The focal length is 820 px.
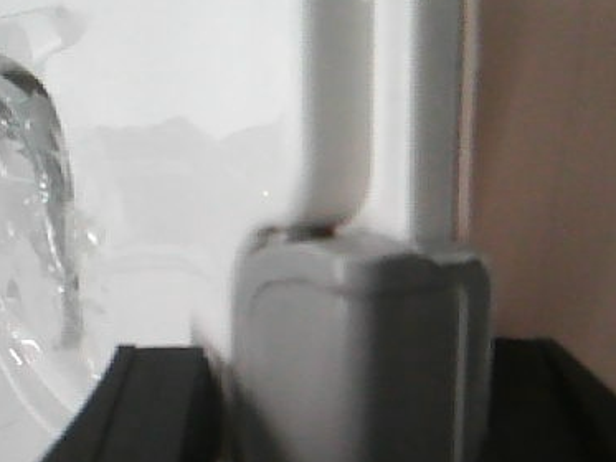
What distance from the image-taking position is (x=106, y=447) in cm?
8.4

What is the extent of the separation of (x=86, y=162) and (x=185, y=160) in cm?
3.8

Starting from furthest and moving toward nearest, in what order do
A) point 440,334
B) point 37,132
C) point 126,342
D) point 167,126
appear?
point 37,132, point 126,342, point 167,126, point 440,334

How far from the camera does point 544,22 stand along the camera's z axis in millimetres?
94

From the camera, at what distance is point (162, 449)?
83 mm

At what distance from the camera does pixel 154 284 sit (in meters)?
0.131

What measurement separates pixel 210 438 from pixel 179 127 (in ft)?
0.146

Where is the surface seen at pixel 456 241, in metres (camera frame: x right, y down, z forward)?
(0.016, 0.001, 0.088)

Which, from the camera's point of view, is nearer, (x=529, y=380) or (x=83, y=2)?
(x=529, y=380)

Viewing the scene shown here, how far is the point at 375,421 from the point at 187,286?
47mm

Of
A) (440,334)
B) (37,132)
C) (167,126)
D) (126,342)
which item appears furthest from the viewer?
(37,132)

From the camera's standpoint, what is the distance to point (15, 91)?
0.169 metres

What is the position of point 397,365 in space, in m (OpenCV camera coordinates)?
(0.009, 0.013, 0.080)

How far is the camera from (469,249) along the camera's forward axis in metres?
0.085

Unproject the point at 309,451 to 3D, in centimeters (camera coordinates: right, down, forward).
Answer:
(0.0, 2.3, 8.7)

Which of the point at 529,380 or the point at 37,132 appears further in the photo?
the point at 37,132

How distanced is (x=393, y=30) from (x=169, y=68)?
0.148 feet

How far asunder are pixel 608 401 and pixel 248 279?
0.042 metres

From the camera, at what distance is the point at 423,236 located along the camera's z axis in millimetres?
87

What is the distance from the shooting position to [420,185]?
3.43 inches

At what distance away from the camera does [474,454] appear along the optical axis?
0.085 m

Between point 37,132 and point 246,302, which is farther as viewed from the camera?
point 37,132
